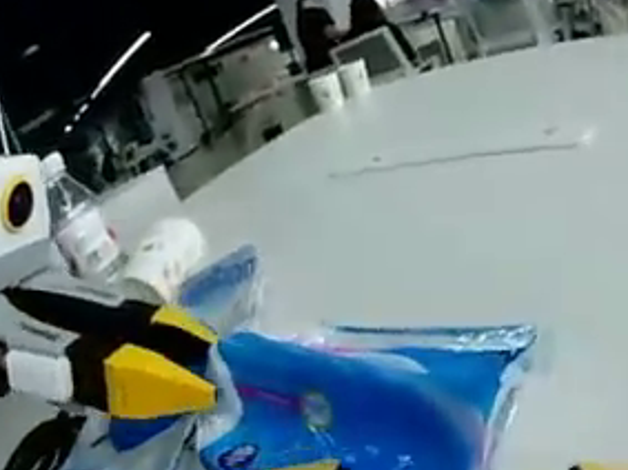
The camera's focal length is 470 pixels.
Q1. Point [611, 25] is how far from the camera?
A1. 6.5 ft

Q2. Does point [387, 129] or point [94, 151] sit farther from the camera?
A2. point [94, 151]

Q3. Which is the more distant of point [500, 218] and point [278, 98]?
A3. point [278, 98]

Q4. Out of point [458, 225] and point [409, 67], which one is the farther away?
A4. point [409, 67]

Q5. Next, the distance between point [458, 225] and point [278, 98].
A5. 15.3 ft

